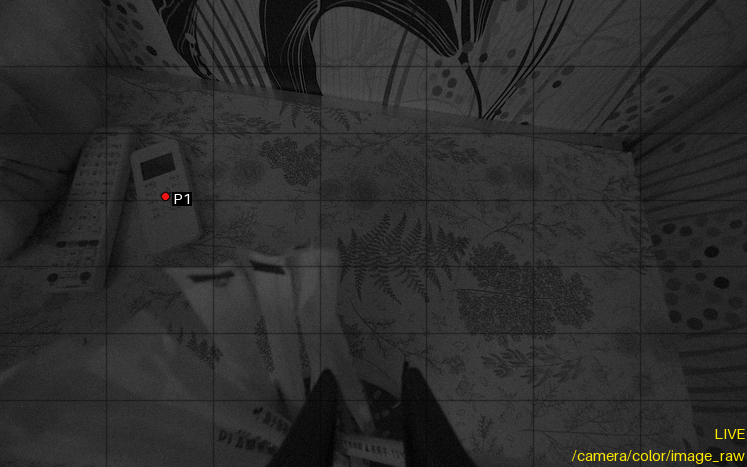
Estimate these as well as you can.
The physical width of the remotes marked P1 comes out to 5.9 centimetres.
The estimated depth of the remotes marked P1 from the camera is 29.2 centimetres.
